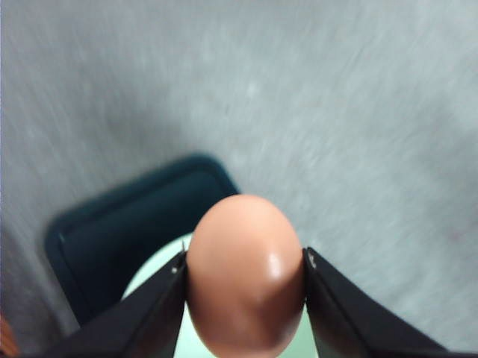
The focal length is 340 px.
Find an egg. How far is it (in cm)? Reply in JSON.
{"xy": [244, 297], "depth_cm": 10.5}
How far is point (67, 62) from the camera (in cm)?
34.4
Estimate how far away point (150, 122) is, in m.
0.34
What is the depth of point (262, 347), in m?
0.11
